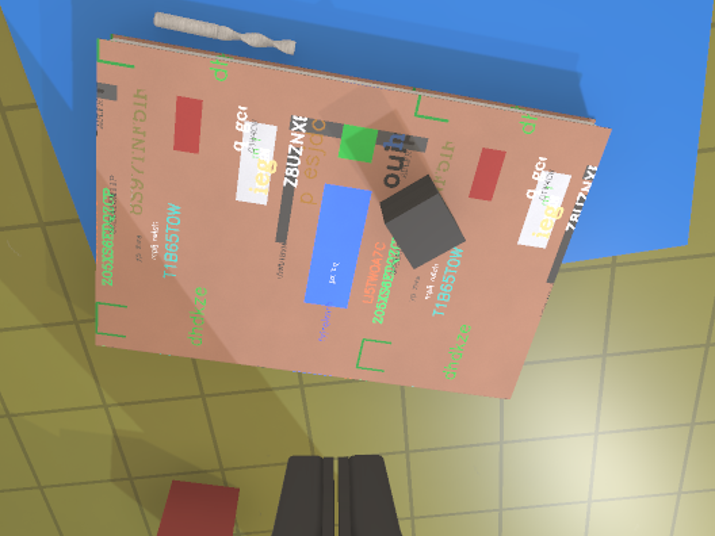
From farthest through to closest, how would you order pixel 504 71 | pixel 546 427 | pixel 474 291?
pixel 546 427
pixel 474 291
pixel 504 71

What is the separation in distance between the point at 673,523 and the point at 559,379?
0.158 metres

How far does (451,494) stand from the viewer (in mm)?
410

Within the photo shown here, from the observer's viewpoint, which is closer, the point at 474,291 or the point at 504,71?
the point at 504,71

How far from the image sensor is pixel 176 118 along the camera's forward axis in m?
0.269

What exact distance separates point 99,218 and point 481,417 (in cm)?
24.9

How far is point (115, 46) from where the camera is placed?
254mm

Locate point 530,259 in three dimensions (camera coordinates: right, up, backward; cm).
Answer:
(8.6, 0.4, -31.0)

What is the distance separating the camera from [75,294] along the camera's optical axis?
0.328 meters

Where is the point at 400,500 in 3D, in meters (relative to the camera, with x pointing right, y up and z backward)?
(0.028, -0.154, -0.410)

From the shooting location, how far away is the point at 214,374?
35.7 centimetres

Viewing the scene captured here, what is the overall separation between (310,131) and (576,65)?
12.7cm

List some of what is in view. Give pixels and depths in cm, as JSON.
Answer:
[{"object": "cube", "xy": [421, 222], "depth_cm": 26.9}, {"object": "book", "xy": [299, 229], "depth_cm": 29.6}]

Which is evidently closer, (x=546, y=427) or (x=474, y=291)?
(x=474, y=291)

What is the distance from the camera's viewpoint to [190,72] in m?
0.260

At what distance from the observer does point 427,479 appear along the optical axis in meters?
0.403

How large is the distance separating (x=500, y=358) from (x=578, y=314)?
0.177ft

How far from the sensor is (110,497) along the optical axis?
397mm
